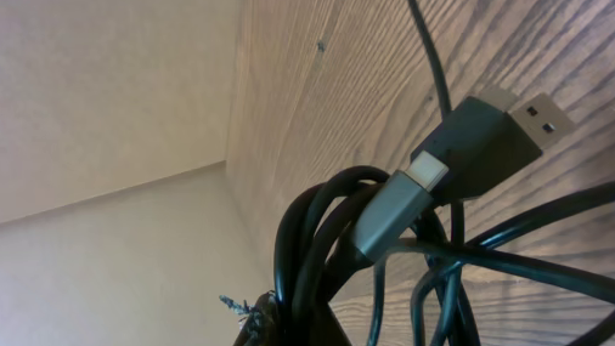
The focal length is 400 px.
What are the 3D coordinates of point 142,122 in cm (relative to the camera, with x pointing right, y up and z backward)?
(-27.3, 8.5, -65.0)

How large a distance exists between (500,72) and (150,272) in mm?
868

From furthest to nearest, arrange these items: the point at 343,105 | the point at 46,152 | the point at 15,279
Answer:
the point at 15,279 > the point at 46,152 > the point at 343,105

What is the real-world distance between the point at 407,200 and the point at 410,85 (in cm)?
17.6

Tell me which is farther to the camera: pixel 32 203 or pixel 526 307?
pixel 32 203

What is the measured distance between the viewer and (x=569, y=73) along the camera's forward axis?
161 mm

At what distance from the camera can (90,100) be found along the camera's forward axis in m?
0.545

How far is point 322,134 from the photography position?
394mm

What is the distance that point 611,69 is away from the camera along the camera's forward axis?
14.7cm

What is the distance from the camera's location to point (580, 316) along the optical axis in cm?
19.5

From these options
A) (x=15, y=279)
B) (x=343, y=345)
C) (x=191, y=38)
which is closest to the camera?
(x=343, y=345)

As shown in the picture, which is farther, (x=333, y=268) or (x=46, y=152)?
(x=46, y=152)

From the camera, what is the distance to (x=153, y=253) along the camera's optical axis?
900 mm

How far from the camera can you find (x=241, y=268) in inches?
36.86

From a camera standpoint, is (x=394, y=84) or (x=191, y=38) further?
(x=191, y=38)

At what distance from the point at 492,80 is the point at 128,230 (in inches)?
34.92

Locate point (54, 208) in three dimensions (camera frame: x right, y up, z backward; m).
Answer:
(-0.560, -0.078, -0.861)

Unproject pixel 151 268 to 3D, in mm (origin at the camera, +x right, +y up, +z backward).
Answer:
(-353, -217, -887)

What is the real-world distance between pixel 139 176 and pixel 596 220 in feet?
2.709

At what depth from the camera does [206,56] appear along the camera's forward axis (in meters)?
0.563

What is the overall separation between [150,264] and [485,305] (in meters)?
0.799

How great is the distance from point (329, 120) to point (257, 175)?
1.159ft

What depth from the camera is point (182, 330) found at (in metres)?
0.857
